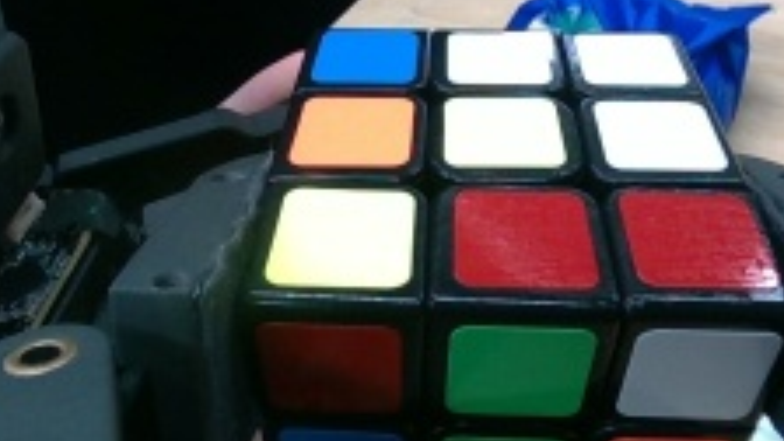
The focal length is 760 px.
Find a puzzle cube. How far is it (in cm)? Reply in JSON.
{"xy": [509, 267], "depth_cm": 6.8}
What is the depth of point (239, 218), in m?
0.072
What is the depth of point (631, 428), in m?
0.076
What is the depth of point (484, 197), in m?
0.075
